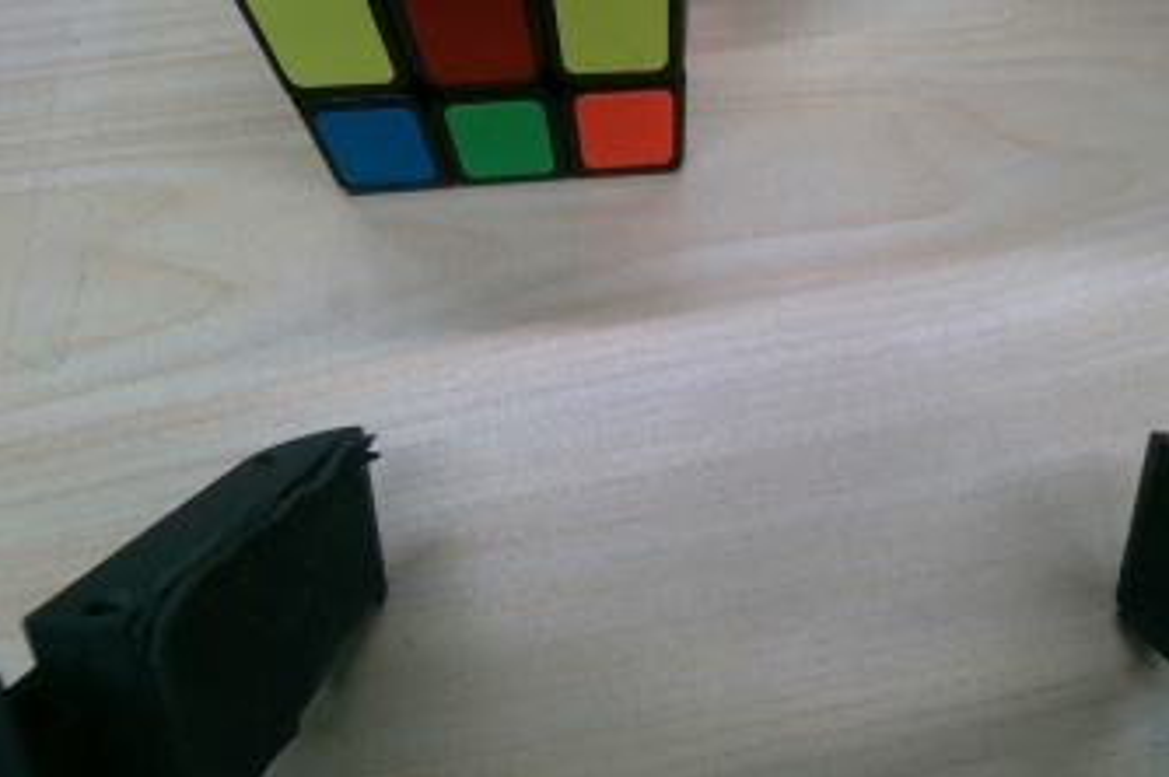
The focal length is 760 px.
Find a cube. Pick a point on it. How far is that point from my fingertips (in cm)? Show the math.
Where the fingertips would meet: pixel (747, 471), depth: about 11.4 cm
Cube: pixel (474, 89), depth: about 10.6 cm
Ahead = object depth - fingertip depth = 10.6 - 11.4 = -0.8 cm
Right of the fingertips: about -3.9 cm
Down from the fingertips: about -5.4 cm
Total distance = sqrt(ahead^2 + right^2 + down^2) = sqrt((-0.8)^2 + (-3.9)^2 + (-5.4)^2) = 6.7 cm
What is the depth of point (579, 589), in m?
0.10
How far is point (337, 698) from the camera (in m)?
0.09
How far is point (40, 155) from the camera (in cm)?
12.8
